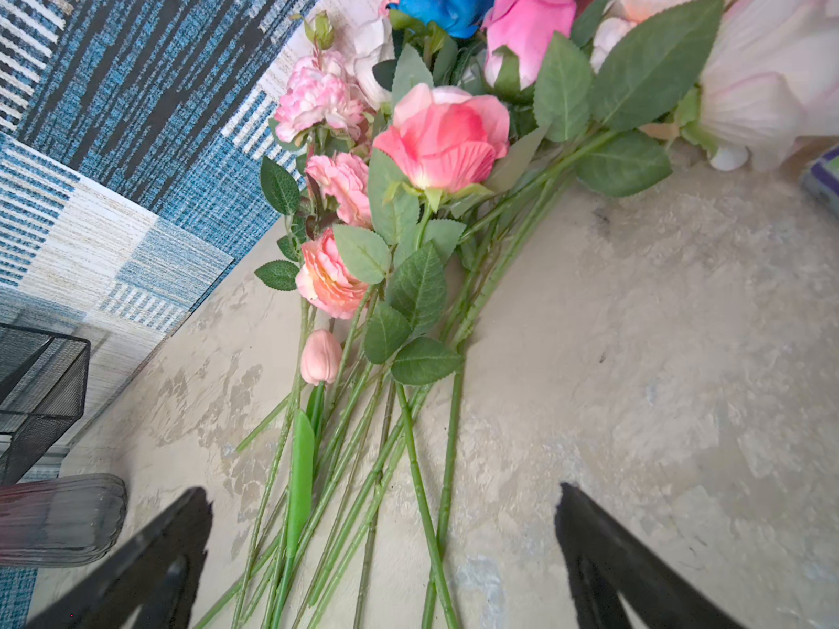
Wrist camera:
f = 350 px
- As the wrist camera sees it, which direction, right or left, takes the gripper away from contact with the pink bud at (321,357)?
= right
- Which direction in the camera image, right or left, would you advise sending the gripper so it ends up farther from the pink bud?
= right
